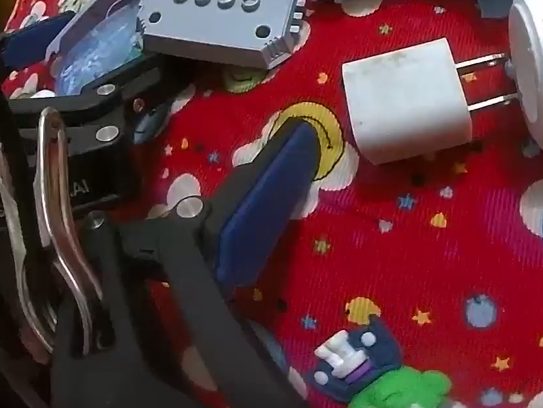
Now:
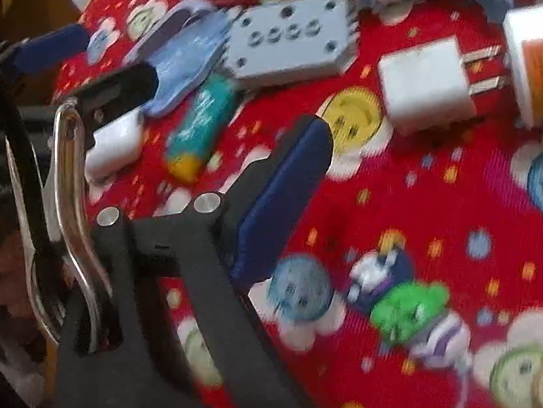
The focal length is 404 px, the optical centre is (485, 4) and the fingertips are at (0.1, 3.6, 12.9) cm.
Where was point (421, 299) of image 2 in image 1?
[415, 394]
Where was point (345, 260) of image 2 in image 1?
[303, 327]
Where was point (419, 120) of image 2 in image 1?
[396, 147]
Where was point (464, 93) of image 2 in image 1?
[459, 110]
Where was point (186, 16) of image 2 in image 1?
out of view
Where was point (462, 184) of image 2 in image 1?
[455, 231]
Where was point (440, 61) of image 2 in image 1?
[426, 67]
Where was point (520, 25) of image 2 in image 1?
[540, 4]
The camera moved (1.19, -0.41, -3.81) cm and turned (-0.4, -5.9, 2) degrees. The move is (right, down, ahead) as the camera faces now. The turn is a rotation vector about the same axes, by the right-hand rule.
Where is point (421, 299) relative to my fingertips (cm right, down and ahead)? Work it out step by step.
Match in image 1: (415, 394)
Lens distortion: too large to triangulate
Depth ≈ 9.5 cm
Right of the camera ≈ -1.9 cm
Down from the camera ≈ 8.8 cm
Offset = (right, down, depth) − fingertips = (-1.9, 8.8, 9.5) − (0.1, 3.6, 12.9) = (-2.0, 5.2, -3.4) cm
Between the fingers? no
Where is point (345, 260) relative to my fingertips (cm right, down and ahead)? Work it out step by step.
Match in image 1: (303, 327)
Lens distortion: too large to triangulate
Depth ≈ 11.5 cm
Right of the camera ≈ -4.9 cm
Down from the camera ≈ 9.0 cm
Offset = (right, down, depth) − fingertips = (-4.9, 9.0, 11.5) − (0.1, 3.6, 12.9) = (-5.0, 5.4, -1.4) cm
Between the fingers? no
